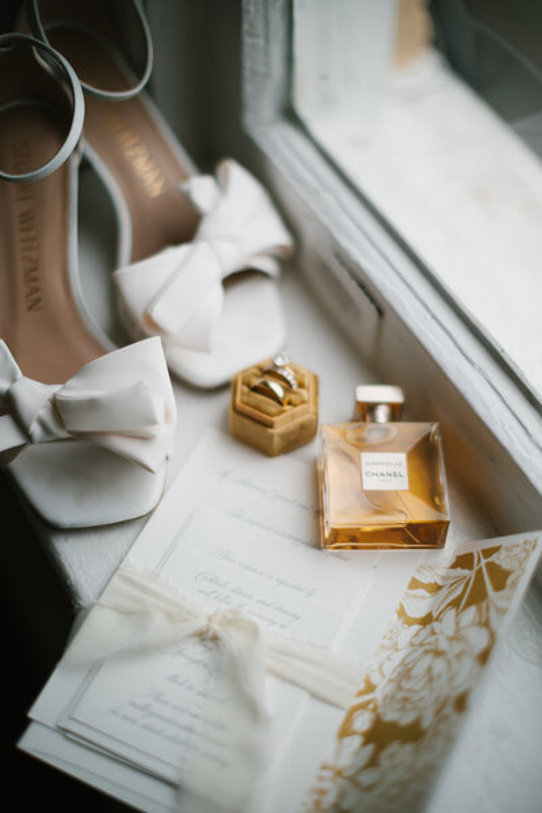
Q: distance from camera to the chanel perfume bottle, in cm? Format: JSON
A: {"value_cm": 50.7}
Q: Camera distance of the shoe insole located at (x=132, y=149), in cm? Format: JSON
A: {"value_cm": 62.1}
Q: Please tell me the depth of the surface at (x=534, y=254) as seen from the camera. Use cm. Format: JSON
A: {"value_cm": 56.6}
